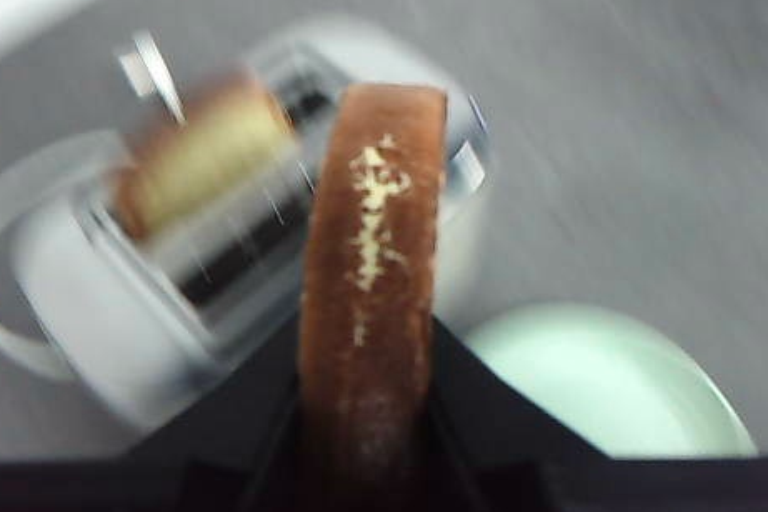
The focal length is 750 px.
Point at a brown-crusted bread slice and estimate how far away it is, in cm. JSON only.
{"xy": [372, 239], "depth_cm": 8.9}
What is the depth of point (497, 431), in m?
0.084
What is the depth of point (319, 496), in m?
0.089
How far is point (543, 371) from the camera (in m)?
0.501
